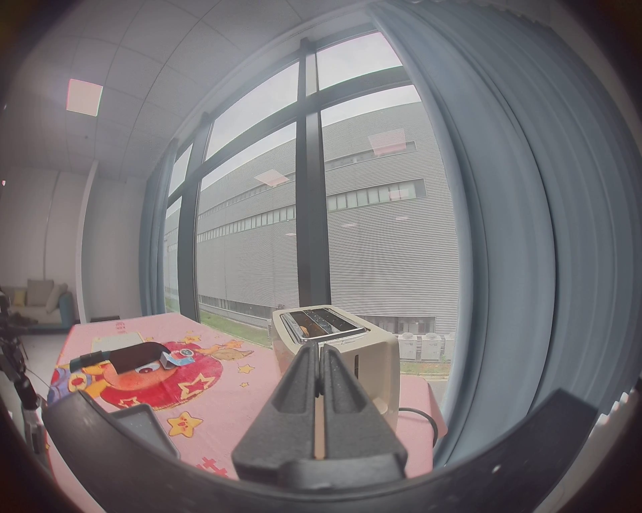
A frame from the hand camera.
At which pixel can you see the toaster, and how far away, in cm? <348, 347>, 15 centimetres
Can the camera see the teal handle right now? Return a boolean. false
